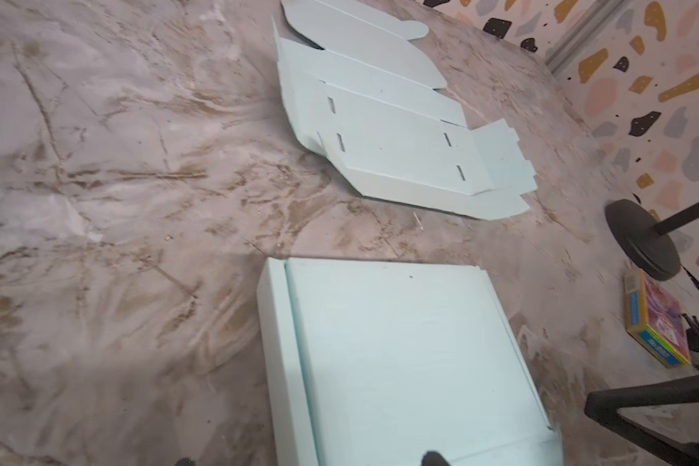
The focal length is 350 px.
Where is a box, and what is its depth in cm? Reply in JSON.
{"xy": [653, 322], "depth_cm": 35.6}
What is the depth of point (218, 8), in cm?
32.2
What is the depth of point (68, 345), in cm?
16.1
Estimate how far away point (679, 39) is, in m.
0.559
